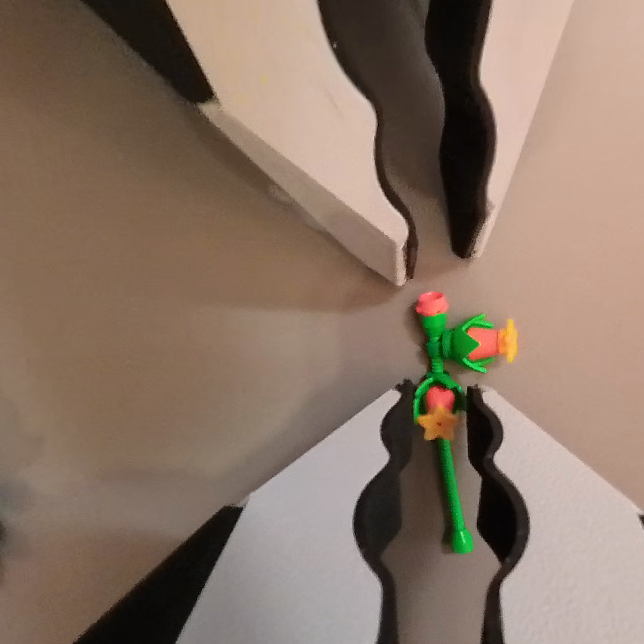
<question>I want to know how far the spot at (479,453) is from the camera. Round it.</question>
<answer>approx. 12 centimetres</answer>
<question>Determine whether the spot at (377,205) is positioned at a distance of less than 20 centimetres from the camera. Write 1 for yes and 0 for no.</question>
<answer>1</answer>
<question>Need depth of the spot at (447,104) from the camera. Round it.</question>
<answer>approx. 13 centimetres</answer>
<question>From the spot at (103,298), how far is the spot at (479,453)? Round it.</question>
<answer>approx. 10 centimetres</answer>
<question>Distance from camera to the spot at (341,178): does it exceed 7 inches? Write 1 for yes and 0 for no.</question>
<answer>0</answer>
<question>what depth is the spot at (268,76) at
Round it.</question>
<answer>approx. 10 centimetres</answer>
